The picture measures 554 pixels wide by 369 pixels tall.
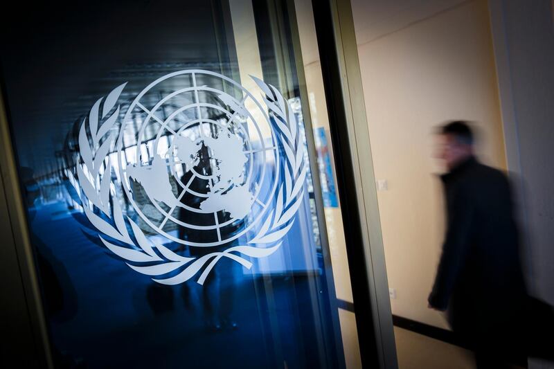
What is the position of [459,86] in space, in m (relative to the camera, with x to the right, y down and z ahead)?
(1.17, -0.62, 2.43)

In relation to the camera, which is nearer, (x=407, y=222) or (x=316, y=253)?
(x=316, y=253)

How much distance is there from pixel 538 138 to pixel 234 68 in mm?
1913

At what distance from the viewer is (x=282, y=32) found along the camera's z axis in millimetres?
1215

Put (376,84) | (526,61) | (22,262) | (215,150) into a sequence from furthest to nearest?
(376,84) → (526,61) → (215,150) → (22,262)

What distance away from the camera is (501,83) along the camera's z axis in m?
2.25

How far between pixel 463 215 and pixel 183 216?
149cm

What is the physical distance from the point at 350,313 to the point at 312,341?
6.9 inches

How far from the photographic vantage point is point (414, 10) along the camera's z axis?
2412mm

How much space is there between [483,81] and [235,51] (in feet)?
6.17

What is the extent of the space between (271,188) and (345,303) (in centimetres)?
52

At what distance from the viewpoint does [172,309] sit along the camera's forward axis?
0.95 meters

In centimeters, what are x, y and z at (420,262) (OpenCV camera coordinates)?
(103, 56, 274)

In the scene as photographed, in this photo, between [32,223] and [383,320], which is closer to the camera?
[32,223]

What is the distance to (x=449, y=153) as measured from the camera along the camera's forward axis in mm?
1993

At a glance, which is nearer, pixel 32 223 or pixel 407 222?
pixel 32 223

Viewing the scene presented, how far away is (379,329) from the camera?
1.36m

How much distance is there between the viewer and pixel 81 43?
34.1 inches

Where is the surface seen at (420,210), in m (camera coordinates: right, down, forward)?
(1.04, 0.19, 2.76)

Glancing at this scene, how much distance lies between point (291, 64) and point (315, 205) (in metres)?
0.47

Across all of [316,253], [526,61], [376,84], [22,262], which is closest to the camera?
[22,262]

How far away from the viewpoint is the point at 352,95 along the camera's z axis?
132 cm

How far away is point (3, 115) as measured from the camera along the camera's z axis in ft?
2.60
